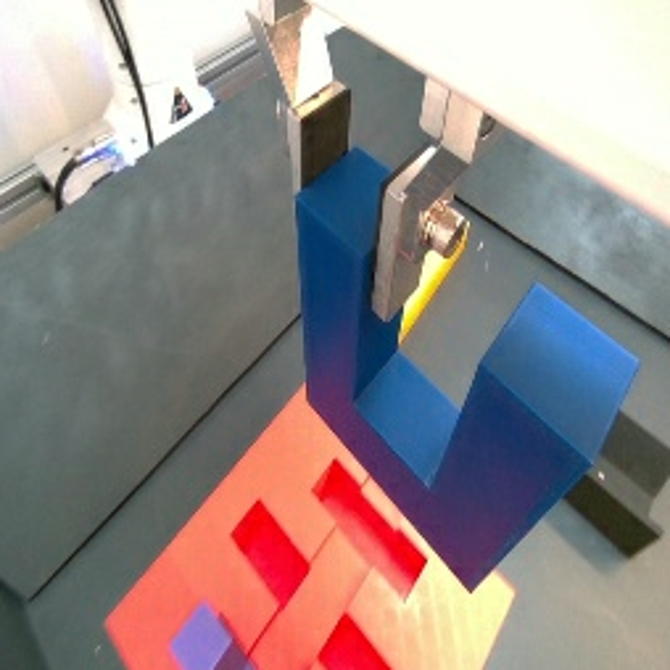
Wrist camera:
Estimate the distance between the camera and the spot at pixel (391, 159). Its depth is about 61.0 cm.
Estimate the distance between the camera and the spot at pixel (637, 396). It's about 47.6 cm away.
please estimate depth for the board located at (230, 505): 35.9 cm or so.
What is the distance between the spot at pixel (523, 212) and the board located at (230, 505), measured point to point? About 49.1 cm.
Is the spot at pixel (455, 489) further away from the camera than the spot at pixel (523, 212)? no
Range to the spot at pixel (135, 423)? 41.5 cm, roughly.
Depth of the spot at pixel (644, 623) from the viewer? It's about 36.7 cm away.
